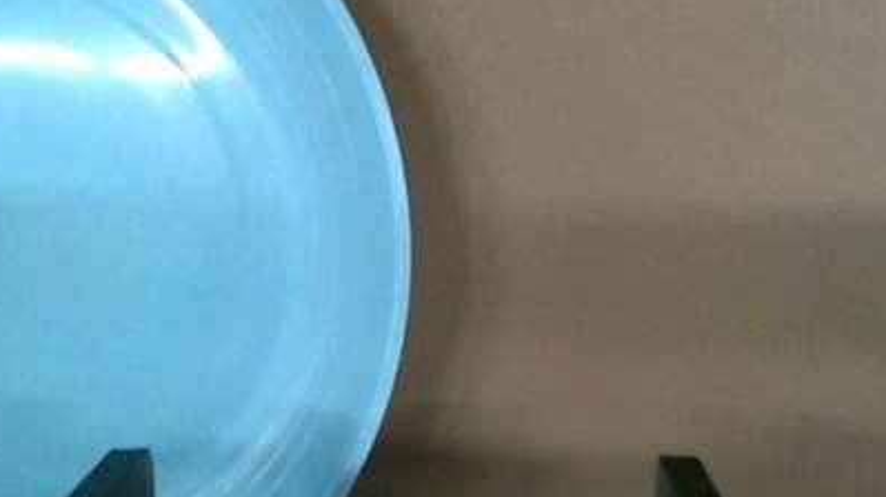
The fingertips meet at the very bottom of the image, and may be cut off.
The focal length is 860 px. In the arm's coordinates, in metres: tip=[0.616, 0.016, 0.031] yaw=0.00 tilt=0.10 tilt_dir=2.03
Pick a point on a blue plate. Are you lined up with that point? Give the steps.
Blue plate: at (81, 180)
Going straight down, the gripper lands at: (428, 418)
Offset right in the picture ≈ -0.076 m
Offset up in the picture ≈ 0.056 m
Picture right, in the arm's axes = (cos(yaw), sin(yaw)) = (cos(0.00), sin(0.00)) = (1.000, 0.000)
Picture up, in the arm's axes = (-sin(yaw), cos(yaw)) = (0.000, 1.000)
Move = offset right · picture right + offset up · picture up = -0.076 · (1.000, 0.000) + 0.056 · (0.000, 1.000) = (-0.076, 0.056) m
New position = tip + move = (0.616, 0.016) + (-0.076, 0.056) = (0.540, 0.072) m
Distance to move = √((-0.076)² + 0.056²) = 0.094 m
Lined up (within 0.02 m)? 0.094 ≥ 0.02, so no
